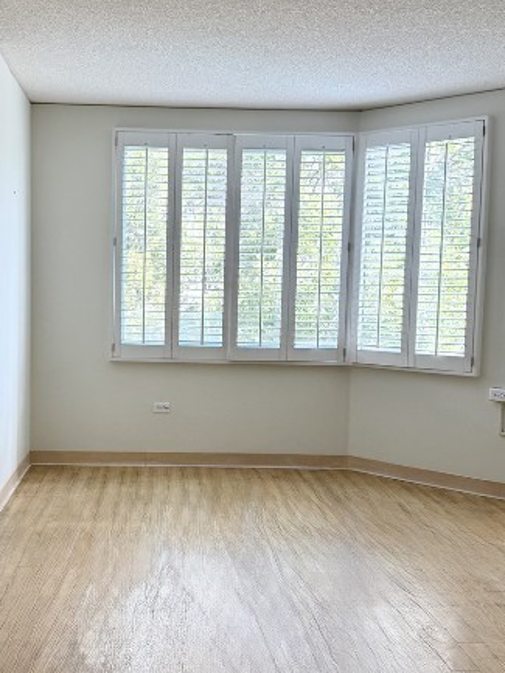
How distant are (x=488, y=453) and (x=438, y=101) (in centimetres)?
243

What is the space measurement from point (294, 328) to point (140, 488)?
5.54 ft

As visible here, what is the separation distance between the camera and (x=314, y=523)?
4757 mm

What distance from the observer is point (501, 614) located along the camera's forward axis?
3.50m

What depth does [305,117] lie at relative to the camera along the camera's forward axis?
5.98 meters

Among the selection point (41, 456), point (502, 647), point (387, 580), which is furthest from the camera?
point (41, 456)

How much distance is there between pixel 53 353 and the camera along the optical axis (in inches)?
231

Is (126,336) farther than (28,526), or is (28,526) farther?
(126,336)

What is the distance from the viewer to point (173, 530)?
177 inches

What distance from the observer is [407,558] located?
418 centimetres

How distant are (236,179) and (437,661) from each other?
383 centimetres

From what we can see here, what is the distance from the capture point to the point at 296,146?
5.93 meters

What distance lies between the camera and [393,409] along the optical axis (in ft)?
19.4

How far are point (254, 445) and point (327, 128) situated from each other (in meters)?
2.47

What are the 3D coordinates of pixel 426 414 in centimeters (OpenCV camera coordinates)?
(123, 55, 573)

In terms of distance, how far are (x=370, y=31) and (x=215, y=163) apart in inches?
80.4

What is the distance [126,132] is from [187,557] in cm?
325

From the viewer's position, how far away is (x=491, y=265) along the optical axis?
544cm

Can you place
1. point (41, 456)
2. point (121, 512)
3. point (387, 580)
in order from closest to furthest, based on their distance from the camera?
point (387, 580), point (121, 512), point (41, 456)

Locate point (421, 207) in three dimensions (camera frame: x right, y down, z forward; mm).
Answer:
(1168, -899, 5613)

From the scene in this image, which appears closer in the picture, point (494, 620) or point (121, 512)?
point (494, 620)

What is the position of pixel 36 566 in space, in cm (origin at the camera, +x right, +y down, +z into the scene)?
(-106, 113, 378)
